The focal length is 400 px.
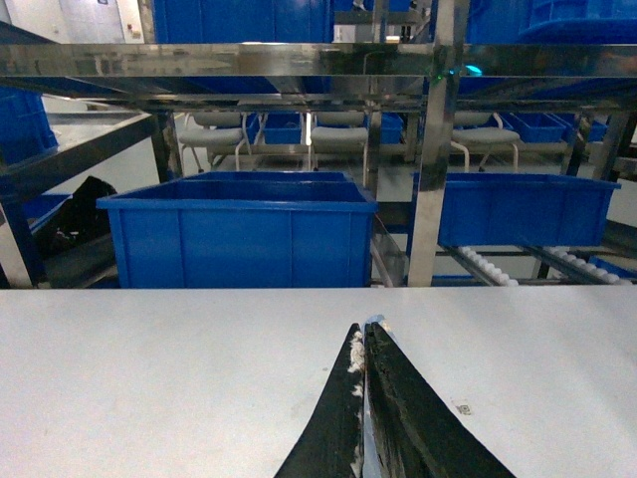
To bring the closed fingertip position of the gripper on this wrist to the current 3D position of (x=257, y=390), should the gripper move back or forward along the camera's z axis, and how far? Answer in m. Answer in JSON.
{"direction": "forward", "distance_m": 0.354}

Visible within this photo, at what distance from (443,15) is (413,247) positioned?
31.4 cm

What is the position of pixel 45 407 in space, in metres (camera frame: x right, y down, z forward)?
(-0.304, 0.173, 0.429)

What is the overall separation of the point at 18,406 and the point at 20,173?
457mm

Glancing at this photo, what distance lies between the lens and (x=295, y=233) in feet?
2.243

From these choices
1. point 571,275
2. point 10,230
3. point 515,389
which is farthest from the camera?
point 571,275

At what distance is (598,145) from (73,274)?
4.850ft

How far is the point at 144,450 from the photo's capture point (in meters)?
0.385

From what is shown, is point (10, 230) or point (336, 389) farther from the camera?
point (10, 230)

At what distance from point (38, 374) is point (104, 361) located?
0.071m

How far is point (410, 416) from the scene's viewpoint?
0.069 m

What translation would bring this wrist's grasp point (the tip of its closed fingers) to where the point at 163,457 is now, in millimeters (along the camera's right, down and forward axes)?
(-164, 178, 279)

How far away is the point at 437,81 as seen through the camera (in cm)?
51.4

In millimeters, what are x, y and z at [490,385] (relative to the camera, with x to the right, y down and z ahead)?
(189, 161, 463)

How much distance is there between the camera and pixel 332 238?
68.7 cm

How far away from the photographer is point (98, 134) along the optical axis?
968 millimetres

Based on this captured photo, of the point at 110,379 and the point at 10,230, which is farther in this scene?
the point at 10,230

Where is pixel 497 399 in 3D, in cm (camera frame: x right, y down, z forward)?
(19.0, 17.0, 44.4)

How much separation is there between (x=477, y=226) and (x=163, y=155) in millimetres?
975

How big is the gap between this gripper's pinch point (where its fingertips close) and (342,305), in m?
0.511

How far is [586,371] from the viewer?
0.481 metres

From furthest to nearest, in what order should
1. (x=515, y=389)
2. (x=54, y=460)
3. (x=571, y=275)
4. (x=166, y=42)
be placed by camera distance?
1. (x=571, y=275)
2. (x=166, y=42)
3. (x=515, y=389)
4. (x=54, y=460)

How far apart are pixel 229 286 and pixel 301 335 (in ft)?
0.725

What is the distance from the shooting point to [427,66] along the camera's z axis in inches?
19.93

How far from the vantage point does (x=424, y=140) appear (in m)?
0.550

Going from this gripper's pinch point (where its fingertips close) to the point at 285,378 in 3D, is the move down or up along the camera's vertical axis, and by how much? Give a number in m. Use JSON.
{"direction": "down", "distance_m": 0.132}

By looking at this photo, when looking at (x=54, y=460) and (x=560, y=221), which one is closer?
(x=54, y=460)
